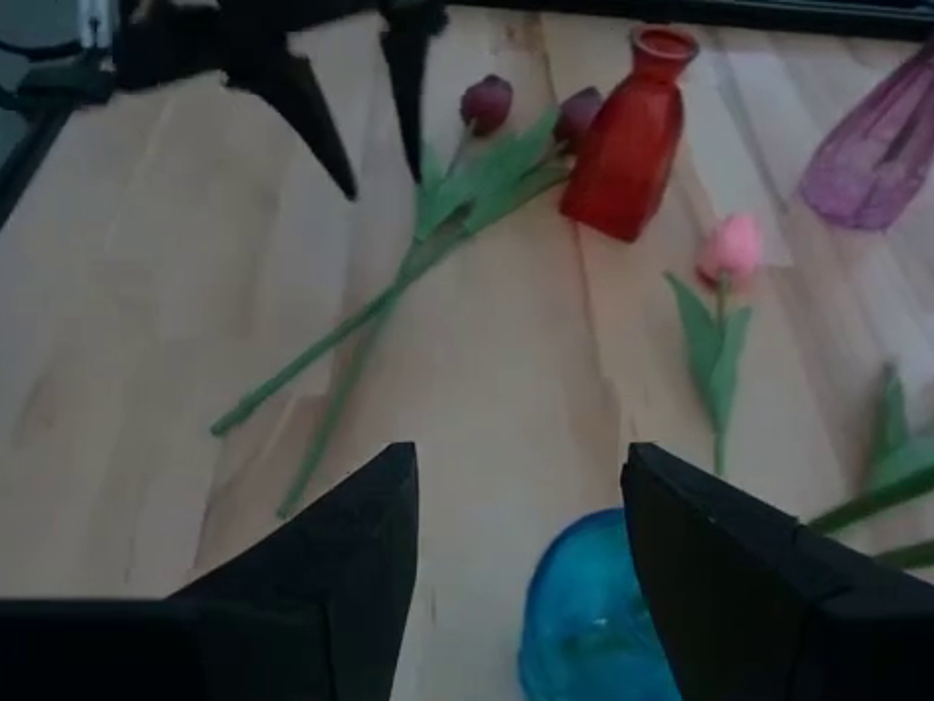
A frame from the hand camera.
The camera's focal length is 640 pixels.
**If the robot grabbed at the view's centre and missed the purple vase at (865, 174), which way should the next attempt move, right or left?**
right

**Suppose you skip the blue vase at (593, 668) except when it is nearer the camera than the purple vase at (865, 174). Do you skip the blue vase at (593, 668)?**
no

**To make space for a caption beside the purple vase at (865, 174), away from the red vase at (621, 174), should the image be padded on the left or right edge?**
right

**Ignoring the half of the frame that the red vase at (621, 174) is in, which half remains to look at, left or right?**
left

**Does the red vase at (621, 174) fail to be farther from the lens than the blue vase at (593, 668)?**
no

